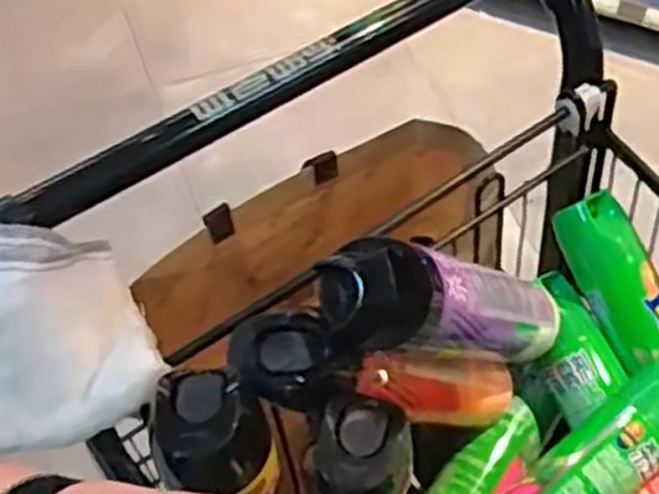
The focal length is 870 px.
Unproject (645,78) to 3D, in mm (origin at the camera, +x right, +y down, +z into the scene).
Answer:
(715, -380, 1934)

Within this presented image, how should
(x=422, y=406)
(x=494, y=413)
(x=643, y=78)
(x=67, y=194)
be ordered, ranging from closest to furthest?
(x=67, y=194)
(x=422, y=406)
(x=494, y=413)
(x=643, y=78)

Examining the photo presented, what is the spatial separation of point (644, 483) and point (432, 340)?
0.746ft

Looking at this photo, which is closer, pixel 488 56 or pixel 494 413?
pixel 494 413

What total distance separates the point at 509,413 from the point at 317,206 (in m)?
0.25

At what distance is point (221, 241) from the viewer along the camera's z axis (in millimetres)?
741

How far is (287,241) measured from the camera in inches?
30.99

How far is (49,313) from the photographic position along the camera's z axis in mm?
479

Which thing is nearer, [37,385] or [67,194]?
[37,385]

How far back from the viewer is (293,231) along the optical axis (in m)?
0.79

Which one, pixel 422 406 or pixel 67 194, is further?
pixel 422 406

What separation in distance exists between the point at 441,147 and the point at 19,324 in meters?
0.44

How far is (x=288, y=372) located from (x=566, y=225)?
31.8 cm

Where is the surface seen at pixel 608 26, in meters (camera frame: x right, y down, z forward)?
(0.702, -0.554, 2.155)

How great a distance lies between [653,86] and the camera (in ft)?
6.31

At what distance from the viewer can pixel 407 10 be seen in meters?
0.62

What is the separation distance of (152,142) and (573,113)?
31.9cm

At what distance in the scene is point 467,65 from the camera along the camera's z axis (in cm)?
194.3

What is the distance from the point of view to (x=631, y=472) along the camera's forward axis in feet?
1.97

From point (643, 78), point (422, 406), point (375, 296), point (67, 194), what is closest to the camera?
point (375, 296)

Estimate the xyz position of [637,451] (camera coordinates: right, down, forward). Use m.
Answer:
(0.216, 0.144, 0.602)

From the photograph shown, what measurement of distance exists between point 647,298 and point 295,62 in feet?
1.11

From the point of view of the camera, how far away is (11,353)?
474 millimetres
